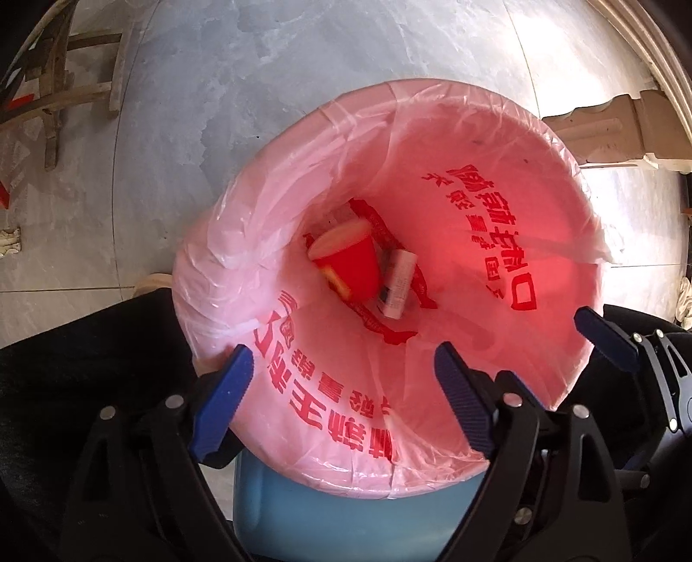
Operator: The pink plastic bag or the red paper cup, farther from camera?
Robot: red paper cup
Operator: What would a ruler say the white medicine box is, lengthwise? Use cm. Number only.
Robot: 8.5
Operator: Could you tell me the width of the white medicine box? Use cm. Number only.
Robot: 3.3
